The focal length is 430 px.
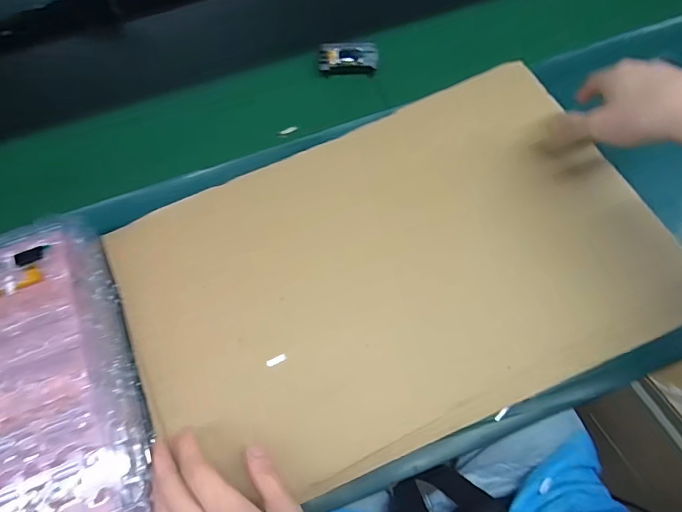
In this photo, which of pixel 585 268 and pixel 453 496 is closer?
pixel 585 268

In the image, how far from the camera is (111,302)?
1.259 ft

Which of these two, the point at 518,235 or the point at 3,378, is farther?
the point at 518,235

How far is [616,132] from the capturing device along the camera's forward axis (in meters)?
0.368

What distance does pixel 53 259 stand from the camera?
36.4cm

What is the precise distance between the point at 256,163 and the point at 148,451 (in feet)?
0.969

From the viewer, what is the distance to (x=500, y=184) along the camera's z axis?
1.562 ft

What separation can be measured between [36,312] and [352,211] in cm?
33.5

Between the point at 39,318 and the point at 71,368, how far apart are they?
57mm

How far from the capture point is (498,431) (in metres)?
0.400

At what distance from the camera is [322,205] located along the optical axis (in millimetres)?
499

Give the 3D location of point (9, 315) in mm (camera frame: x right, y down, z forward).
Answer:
(-286, 51, 347)

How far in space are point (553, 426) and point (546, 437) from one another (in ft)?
0.077

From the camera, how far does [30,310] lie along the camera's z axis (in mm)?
351

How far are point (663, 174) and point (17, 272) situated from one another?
653 millimetres

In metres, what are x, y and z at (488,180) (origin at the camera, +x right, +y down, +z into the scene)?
(0.160, -0.083, 0.482)

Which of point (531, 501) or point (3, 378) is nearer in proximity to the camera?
point (3, 378)

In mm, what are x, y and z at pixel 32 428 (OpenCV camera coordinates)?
(-242, 134, 316)

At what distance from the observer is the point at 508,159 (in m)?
0.471

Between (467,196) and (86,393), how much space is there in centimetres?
42.3

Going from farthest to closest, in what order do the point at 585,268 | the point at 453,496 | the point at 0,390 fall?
the point at 453,496, the point at 585,268, the point at 0,390

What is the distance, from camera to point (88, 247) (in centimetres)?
37.8

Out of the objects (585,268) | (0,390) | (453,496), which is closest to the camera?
(0,390)
